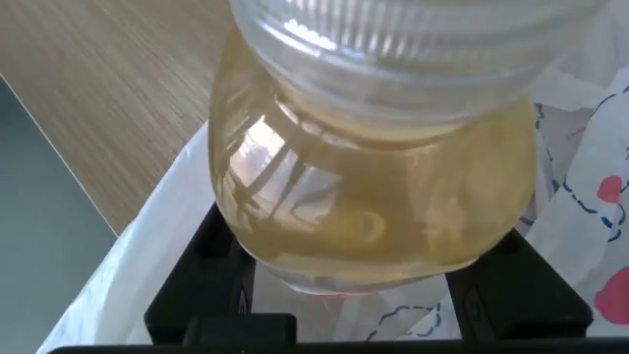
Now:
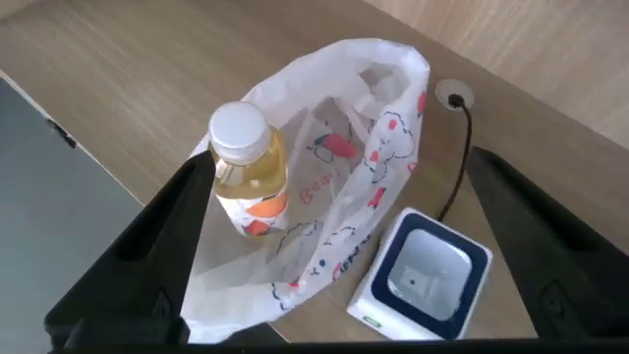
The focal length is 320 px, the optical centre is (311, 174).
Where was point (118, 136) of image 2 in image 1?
[120, 133]
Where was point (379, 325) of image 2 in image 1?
out of view
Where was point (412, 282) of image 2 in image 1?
out of view
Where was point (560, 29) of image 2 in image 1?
out of view
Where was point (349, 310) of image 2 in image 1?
out of view
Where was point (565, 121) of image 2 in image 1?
out of view
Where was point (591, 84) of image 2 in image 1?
out of view
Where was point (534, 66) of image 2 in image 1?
out of view
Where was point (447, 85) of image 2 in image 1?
out of view
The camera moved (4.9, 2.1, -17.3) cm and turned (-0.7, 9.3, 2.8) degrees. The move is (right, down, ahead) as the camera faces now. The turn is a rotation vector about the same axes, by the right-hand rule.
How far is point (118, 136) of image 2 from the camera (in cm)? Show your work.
Match in image 1: (120, 133)
Lens distortion: small
Corrected for the turn = (120, 133) rotated by (0.7, -9.3, -2.8) degrees = (39, 136)
Disparity in x = 39 - 118 = -79 px
Pixels from centre = 39 - 311 = -272 px
Depth = (focal length * move right - pixels from centre * move ahead) / disparity = (320 * 4.9 - (-272) * (-17.3)) / (-79) = (1568 - 4705.6) / (-79) = -3137.6 / (-79) = 39.7 cm
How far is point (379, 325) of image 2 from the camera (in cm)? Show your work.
Match in image 1: out of view, so can't triangulate
Depth by eye ~ 29.3 cm
